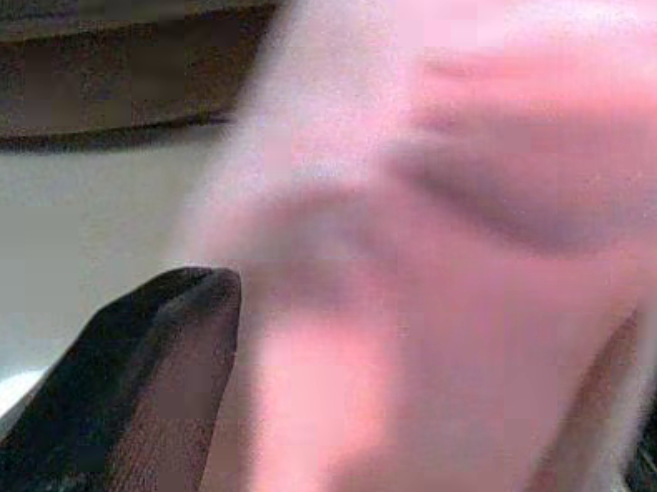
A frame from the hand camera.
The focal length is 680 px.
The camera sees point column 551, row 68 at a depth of 0.10 metres.
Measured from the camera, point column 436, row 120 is 0.10 metres away.
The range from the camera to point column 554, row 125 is 0.10 metres.
